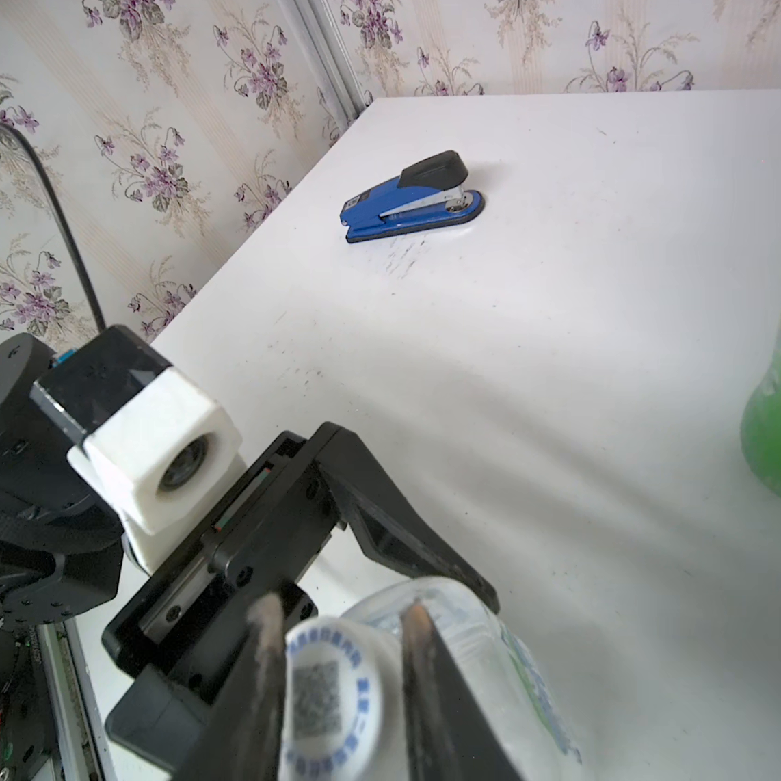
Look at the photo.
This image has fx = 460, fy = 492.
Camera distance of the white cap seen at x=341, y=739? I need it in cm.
8.7 centimetres

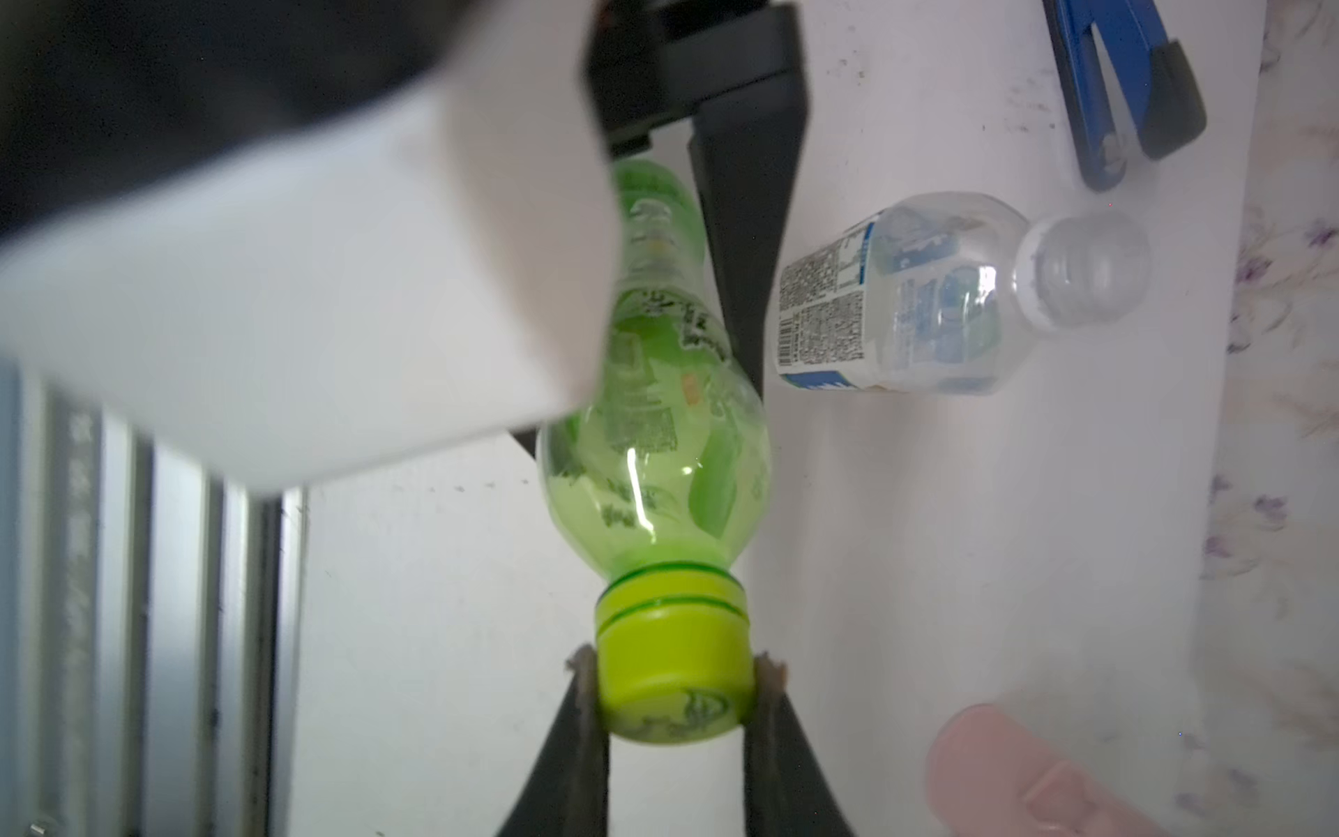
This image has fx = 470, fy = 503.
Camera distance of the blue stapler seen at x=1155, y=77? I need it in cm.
31.6 centimetres

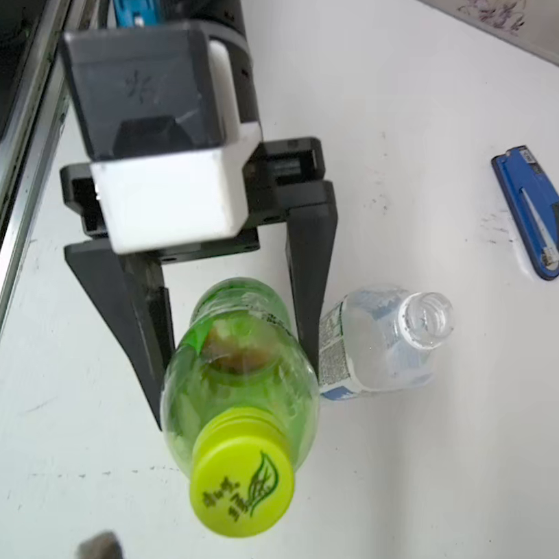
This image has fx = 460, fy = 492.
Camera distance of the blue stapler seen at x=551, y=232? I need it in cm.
53.1 centimetres

